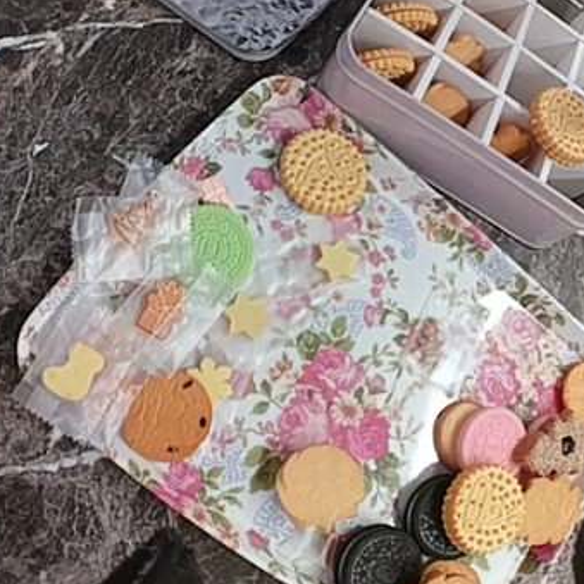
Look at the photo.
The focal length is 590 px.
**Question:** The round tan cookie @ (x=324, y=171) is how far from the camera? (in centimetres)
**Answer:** 31.0 centimetres

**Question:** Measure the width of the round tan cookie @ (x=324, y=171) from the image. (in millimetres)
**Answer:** 47 millimetres

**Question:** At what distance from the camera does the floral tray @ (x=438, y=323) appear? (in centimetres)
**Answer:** 31.9 centimetres

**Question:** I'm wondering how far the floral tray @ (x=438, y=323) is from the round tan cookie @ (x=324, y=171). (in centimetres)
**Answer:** 10.2 centimetres

